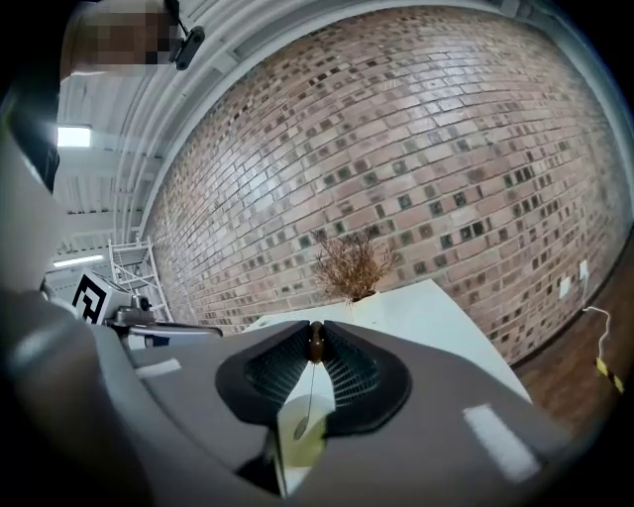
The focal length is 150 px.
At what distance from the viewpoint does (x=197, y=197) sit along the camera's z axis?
0.874 m

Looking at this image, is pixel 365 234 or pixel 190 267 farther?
pixel 190 267

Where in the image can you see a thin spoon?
[300,429]

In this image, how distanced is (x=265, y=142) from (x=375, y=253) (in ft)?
2.340

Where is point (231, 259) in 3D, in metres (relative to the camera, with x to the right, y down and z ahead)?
(-0.496, 0.073, 0.791)

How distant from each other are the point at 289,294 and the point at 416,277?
53.0cm

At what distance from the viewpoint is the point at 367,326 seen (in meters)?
0.353

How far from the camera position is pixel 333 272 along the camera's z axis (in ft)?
1.183

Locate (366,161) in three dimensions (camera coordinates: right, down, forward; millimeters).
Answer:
(174, -308, 487)

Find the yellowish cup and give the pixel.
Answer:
[310, 453]

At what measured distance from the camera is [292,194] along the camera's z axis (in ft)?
1.981

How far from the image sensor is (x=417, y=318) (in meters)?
0.303

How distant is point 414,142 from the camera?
16.30 inches

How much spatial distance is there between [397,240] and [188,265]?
57.78 inches

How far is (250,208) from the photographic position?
69.6 centimetres

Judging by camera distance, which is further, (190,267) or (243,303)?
(190,267)

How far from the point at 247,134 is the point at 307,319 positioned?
96.8 cm

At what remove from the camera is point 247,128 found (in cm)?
66.0
